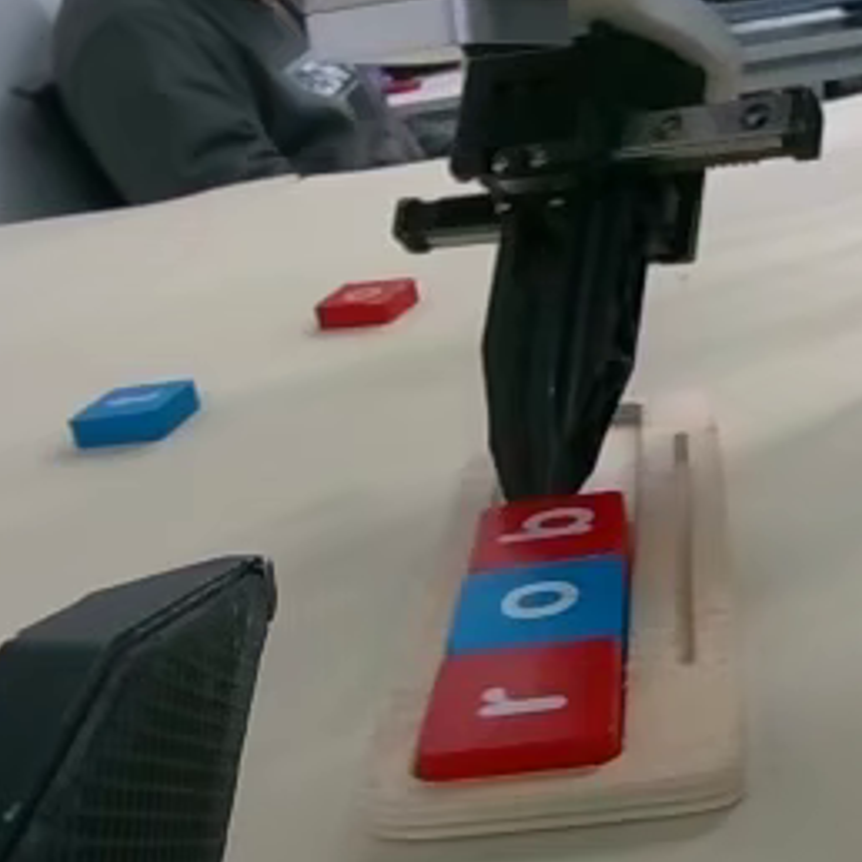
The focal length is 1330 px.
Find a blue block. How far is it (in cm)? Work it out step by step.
Position in the image: (148, 412)
Endpoints: (71, 421), (194, 409)
Apparent size = sqrt((194 - 71)**2 + (421 - 409)**2) = 124 px
Real size ~ 3.6 cm
Depth = focal length * real size / apparent size = 1330 * 3.6 / 124 = 38.6 cm
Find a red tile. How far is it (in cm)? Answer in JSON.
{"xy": [512, 713], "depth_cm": 20.0}
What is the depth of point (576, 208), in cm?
26.4
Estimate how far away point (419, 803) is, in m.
0.192
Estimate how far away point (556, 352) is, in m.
0.262
